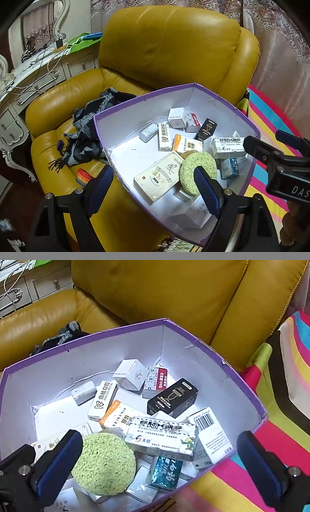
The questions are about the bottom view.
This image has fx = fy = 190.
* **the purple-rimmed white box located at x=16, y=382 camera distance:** 239 mm
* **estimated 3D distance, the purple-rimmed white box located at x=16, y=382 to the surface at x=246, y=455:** 316 mm
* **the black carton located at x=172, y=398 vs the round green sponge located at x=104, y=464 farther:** the black carton
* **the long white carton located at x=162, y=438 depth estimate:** 179 mm
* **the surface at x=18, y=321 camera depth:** 556 mm
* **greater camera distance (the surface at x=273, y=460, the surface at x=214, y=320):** the surface at x=214, y=320
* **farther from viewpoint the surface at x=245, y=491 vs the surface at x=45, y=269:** the surface at x=45, y=269
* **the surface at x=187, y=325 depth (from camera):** 307 mm
